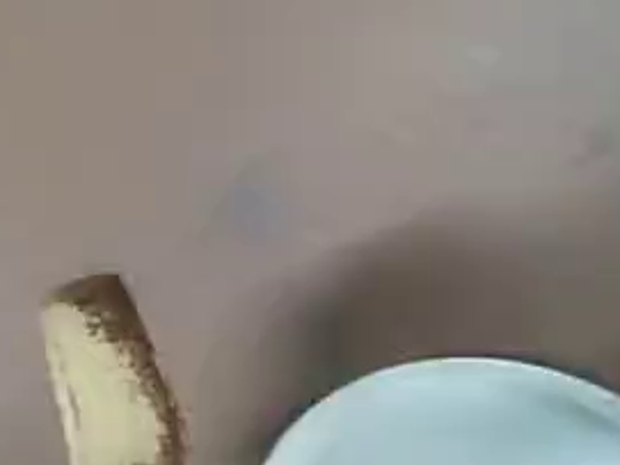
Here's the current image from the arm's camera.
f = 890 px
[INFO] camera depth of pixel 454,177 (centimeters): 32
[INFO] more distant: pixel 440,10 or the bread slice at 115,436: pixel 440,10
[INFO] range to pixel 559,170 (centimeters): 30
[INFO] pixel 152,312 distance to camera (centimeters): 37
